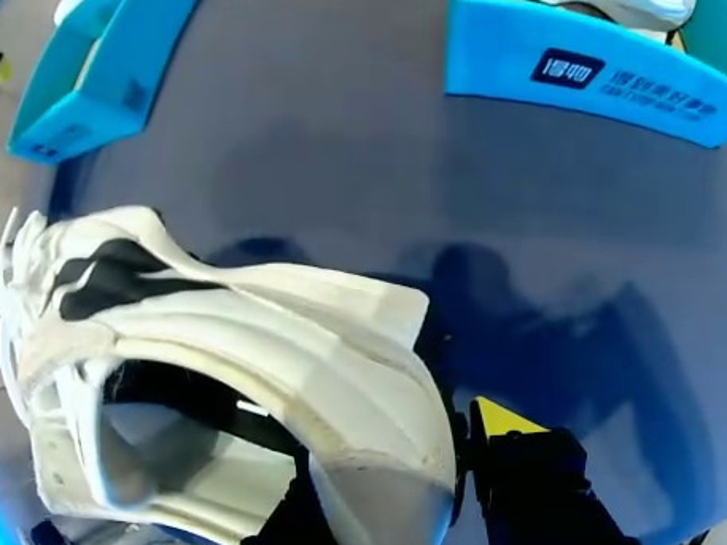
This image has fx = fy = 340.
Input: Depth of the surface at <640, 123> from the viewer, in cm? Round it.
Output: 25
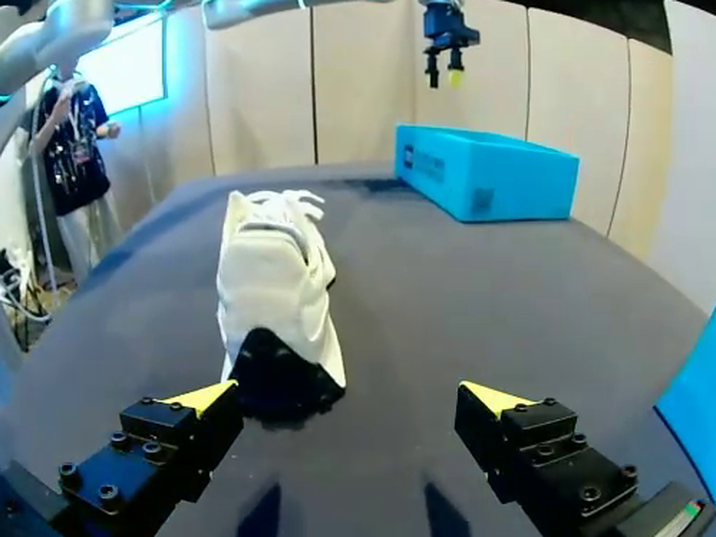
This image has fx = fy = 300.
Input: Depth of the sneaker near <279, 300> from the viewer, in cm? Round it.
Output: 15
